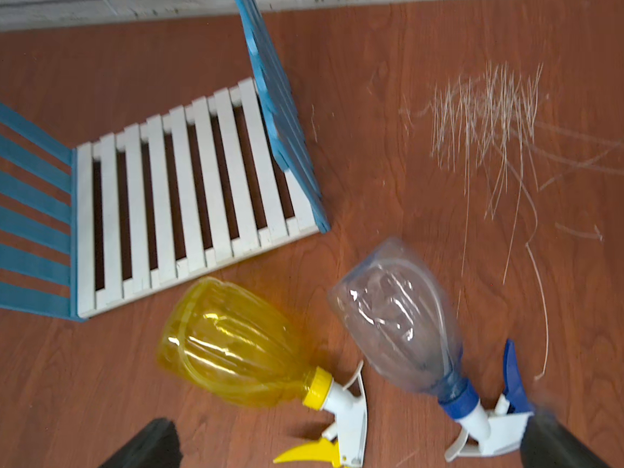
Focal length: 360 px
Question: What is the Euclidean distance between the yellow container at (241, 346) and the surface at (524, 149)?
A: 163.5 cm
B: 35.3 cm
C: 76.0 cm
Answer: B

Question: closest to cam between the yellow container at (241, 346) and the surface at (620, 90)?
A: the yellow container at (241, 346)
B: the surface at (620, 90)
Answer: A

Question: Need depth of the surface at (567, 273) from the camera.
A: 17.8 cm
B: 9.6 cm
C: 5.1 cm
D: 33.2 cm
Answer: D

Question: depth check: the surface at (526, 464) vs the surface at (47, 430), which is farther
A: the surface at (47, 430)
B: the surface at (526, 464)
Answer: A

